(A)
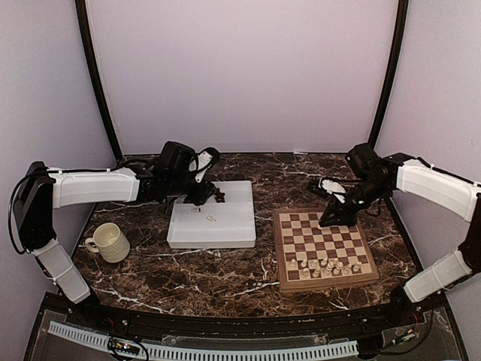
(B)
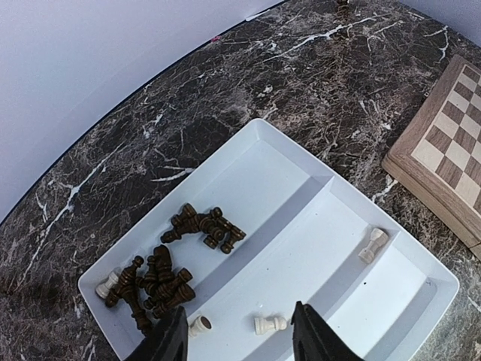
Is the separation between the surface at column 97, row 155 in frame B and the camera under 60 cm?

Yes

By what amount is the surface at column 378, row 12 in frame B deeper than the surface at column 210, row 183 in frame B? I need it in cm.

11.1 cm

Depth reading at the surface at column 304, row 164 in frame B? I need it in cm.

25.7 cm

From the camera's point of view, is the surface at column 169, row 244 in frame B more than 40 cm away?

No

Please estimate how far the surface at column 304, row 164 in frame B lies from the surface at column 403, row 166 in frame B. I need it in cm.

10.7 cm

